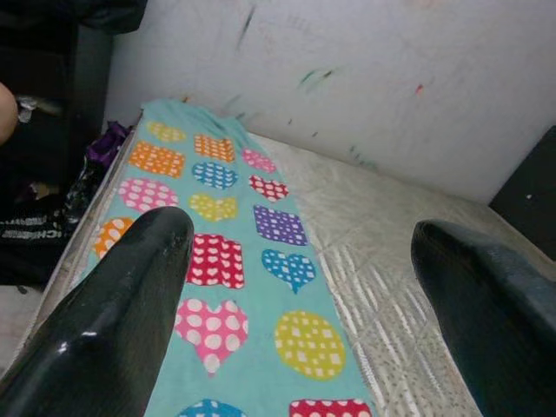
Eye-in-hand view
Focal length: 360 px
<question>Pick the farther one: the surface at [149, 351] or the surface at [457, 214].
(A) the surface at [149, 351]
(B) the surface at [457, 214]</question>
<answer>B</answer>
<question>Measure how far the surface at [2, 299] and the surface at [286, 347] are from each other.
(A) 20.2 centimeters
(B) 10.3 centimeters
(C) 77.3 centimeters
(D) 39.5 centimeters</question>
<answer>C</answer>
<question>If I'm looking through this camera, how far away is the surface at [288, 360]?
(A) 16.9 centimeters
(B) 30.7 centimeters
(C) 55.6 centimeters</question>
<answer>C</answer>
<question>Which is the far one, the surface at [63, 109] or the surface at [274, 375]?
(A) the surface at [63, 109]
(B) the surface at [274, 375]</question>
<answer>A</answer>
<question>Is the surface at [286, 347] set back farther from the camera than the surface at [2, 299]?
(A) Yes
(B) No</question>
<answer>B</answer>
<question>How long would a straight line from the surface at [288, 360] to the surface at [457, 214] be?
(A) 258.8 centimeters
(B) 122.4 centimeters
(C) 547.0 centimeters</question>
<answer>B</answer>
